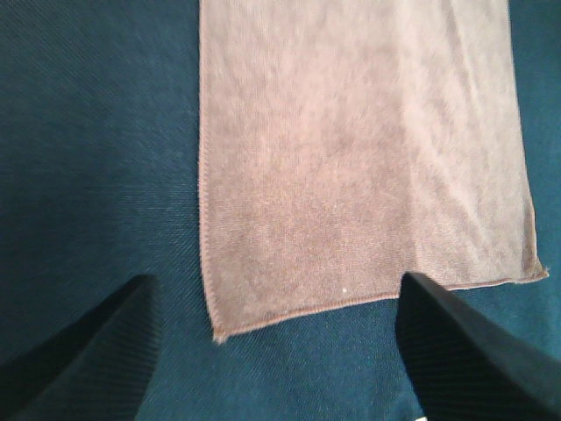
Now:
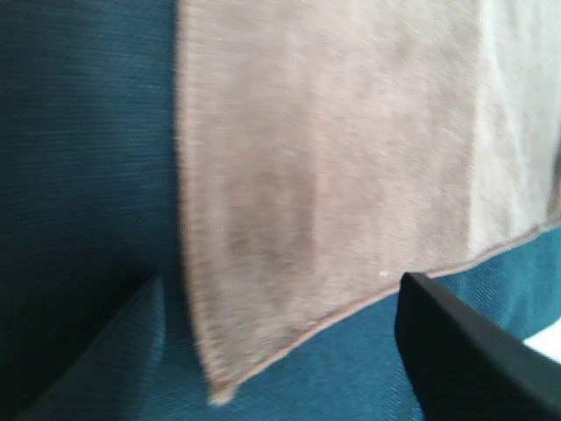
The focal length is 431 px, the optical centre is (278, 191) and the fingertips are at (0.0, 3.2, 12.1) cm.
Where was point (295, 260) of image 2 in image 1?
[272, 269]
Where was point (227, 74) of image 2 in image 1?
[224, 158]
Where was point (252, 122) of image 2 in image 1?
[240, 184]
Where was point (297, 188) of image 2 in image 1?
[272, 224]
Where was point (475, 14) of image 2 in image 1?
[400, 119]
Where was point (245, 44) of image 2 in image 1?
[234, 143]
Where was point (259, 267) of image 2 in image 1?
[247, 269]
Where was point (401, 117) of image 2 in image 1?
[347, 184]
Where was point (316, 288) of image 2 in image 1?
[289, 291]
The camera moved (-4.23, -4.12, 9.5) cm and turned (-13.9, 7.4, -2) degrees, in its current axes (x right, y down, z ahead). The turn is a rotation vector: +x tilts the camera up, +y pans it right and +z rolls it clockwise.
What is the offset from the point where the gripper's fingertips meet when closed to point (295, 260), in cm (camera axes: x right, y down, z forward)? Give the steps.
Same point in image 1: (272, 269)
Lens distortion: small
Corrected for the turn = (272, 269) rotated by (13.9, -7.4, 2) degrees = (215, 162)
Disparity in y = 162 − 260 = -98 px
Pixels from centre = 162 − 191 = -29 px
Depth = (focal length × move down − pixels from centre × move ahead) ÷ disparity = (431 × (-4.12) − (-29) × 9.5) ÷ (-98) = (-1775.72 − (-275.5)) ÷ (-98) = -1500.22 ÷ (-98) = 15.3 cm
Right of the camera = (x − centre x) × depth ÷ focal length = (295 − 278) × 15.3 ÷ 431 = 0.6 cm
Down from the camera = (y − centre y) × depth ÷ focal length = (260 − 191) × 15.3 ÷ 431 = 2.4 cm
Offset = (right, down, depth) − fingertips = (0.6, 2.4, 15.3) − (0.0, 3.2, 12.1) = (0.6, -0.8, 3.2) cm
Between the fingers? no
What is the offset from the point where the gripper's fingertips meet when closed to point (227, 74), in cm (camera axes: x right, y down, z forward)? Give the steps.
Same point in image 1: (224, 158)
Lens distortion: small
Corrected for the turn = (224, 158) rotated by (13.9, -7.4, 2) degrees = (165, 43)
Disparity in x = 165 − 227 = -62 px
Pixels from centre = 165 − 278 = -113 px
Depth = (focal length × move right − pixels from centre × move ahead) ÷ disparity = (431 × (-4.23) − (-113) × 9.5) ÷ (-62) = (-1823.13 − (-1073.5)) ÷ (-62) = -749.63 ÷ (-62) = 12.1 cm
Right of the camera = (x − centre x) × depth ÷ focal length = (227 − 278) × 12.1 ÷ 431 = -1.4 cm
Down from the camera = (y − centre y) × depth ÷ focal length = (74 − 191) × 12.1 ÷ 431 = -3.3 cm
Offset = (right, down, depth) − fingertips = (-1.4, -3.3, 12.1) − (0.0, 3.2, 12.1) = (-1.4, -6.5, 0.0) cm
Between the fingers? no
